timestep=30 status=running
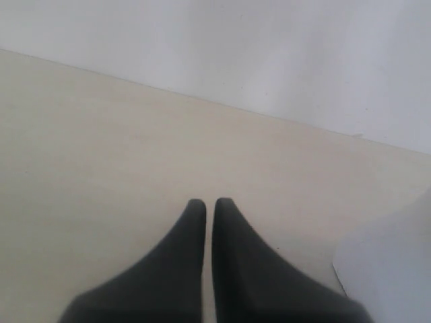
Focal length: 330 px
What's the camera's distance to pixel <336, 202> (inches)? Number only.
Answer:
20.2
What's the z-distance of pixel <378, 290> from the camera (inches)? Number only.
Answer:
12.9
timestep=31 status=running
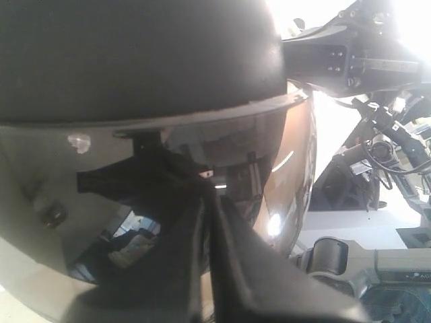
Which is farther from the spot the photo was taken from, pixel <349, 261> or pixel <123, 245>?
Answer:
pixel <349, 261>
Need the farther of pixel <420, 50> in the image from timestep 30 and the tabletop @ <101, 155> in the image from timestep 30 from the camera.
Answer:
pixel <420, 50> in the image from timestep 30
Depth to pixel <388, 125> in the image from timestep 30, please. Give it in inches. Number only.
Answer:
29.0
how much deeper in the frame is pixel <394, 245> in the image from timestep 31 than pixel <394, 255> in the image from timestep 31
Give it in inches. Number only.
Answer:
23.8
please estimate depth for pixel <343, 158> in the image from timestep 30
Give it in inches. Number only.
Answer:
25.5
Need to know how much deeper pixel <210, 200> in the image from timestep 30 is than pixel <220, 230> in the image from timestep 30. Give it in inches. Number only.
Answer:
13.7
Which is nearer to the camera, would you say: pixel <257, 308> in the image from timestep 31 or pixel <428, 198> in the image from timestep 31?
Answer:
pixel <257, 308> in the image from timestep 31
